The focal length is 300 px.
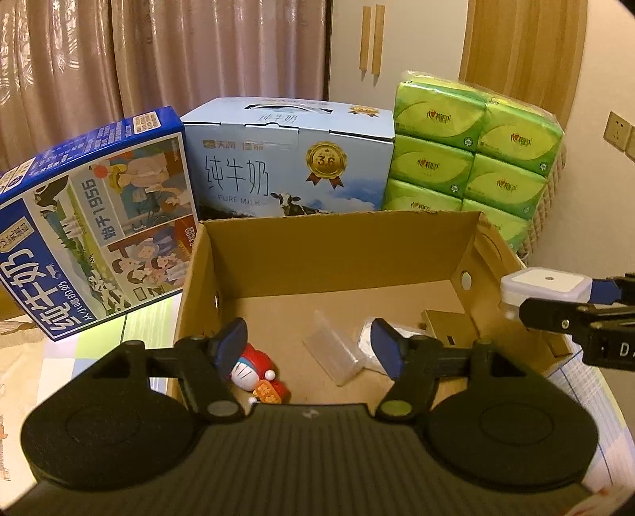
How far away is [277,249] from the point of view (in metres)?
0.32

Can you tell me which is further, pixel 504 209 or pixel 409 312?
pixel 504 209

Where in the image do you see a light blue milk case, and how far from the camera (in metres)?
(289, 170), 0.335 metres

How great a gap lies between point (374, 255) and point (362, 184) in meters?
0.08

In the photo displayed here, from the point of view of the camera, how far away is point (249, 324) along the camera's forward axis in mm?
348

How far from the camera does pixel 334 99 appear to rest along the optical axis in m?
1.08

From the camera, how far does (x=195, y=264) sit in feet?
0.81

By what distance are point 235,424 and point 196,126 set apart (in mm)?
346

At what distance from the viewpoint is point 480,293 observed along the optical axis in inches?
12.91

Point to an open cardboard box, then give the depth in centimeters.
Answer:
[337,254], 33.7 centimeters

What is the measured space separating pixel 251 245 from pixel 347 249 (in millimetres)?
106

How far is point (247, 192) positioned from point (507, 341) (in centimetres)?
36.4

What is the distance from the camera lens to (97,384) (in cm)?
5.7

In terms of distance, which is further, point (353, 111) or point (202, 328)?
point (353, 111)

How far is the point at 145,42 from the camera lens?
780mm

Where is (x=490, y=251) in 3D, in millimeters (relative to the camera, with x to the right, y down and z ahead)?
(212, -1, 302)

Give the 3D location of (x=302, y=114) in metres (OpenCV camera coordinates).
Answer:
(-0.009, -0.164, 0.327)

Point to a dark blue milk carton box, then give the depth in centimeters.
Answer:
(91, 245), 25.7 centimeters

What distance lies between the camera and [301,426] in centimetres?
5.5

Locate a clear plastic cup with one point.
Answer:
(335, 350)

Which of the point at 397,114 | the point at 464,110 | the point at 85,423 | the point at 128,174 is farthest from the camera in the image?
the point at 397,114
